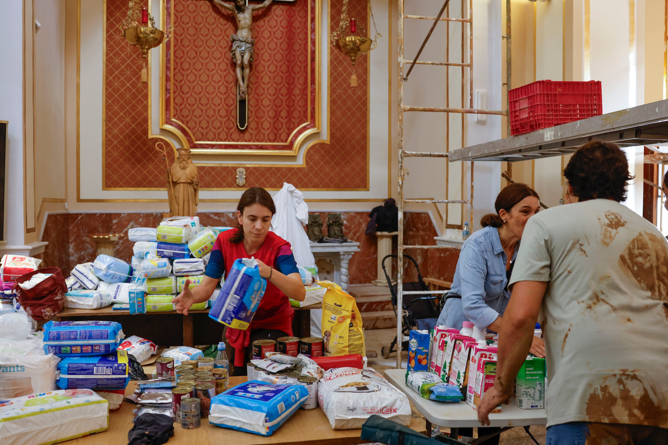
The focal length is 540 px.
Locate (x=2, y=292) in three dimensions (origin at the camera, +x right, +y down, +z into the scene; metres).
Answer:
(-2.19, 0.46, 3.57)

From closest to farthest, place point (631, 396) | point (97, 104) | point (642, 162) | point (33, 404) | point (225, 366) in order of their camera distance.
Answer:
point (631, 396) → point (33, 404) → point (225, 366) → point (642, 162) → point (97, 104)

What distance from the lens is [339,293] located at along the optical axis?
251cm

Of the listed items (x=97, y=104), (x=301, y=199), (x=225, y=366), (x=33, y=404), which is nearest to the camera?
(x=33, y=404)

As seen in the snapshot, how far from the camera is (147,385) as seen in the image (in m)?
2.06

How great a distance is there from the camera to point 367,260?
7.47 metres

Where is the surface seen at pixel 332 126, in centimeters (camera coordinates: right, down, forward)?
(-2, -131, 740)

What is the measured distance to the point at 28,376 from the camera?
187cm

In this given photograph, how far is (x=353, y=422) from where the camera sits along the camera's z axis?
1.79 metres

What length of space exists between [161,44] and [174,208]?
8.28ft

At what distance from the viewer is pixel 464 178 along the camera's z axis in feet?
17.5

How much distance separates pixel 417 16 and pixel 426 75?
6.71 feet

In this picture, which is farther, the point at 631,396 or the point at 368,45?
the point at 368,45

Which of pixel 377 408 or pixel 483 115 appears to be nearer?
pixel 377 408

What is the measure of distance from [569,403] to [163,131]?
21.0 ft

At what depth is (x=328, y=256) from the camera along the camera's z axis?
692 cm

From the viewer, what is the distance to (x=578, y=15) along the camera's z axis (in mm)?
4691

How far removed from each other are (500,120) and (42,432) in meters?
4.75

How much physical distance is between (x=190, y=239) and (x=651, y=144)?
132 inches

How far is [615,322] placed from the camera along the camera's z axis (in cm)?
137

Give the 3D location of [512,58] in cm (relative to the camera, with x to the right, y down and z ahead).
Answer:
(177, -162, 537)

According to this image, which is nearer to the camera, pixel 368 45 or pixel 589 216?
pixel 589 216

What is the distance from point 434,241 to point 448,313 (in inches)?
143
